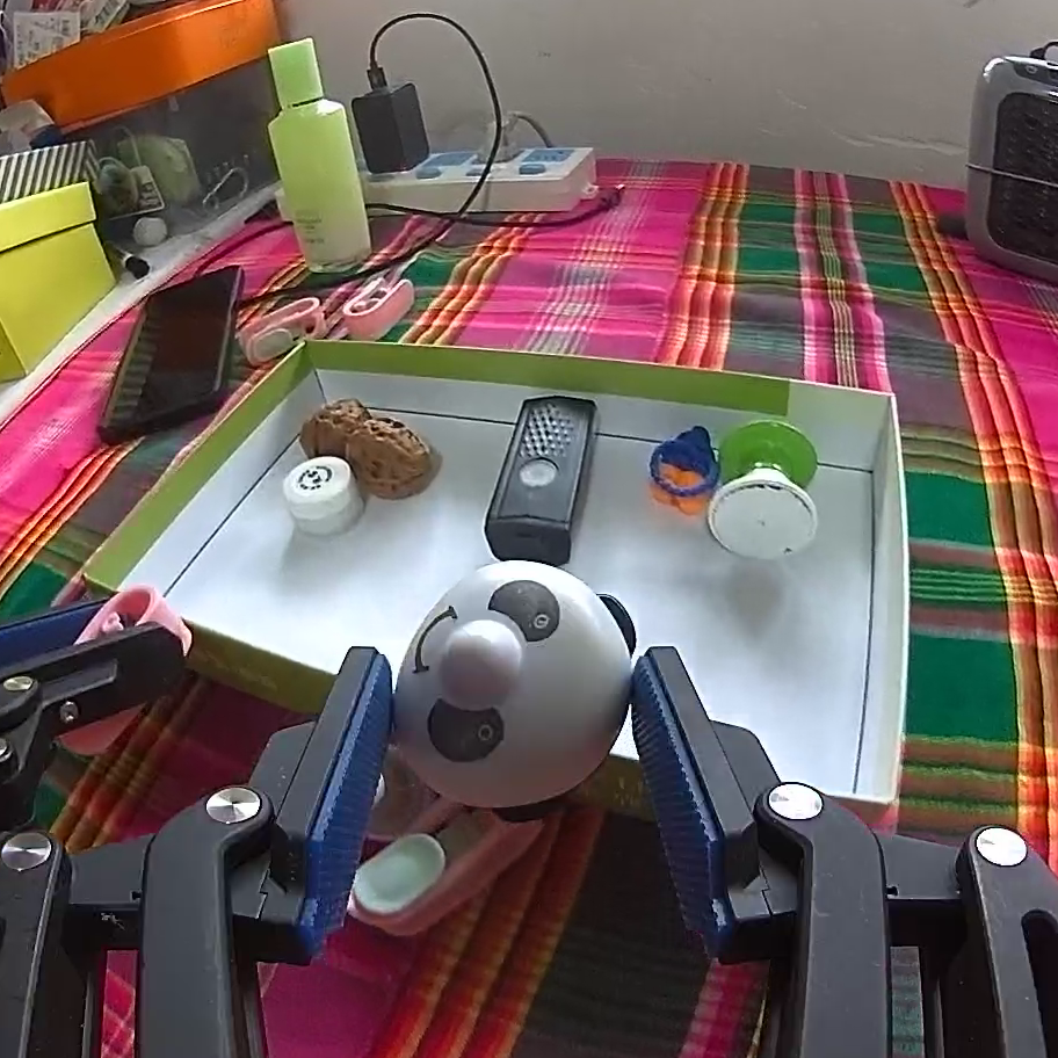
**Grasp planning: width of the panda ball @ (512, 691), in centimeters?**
3.9 centimeters.

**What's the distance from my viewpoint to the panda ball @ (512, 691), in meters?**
0.111 meters.

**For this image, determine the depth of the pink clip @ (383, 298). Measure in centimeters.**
35.7 centimeters.

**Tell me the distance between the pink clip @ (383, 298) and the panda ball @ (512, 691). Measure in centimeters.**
28.6 centimeters.

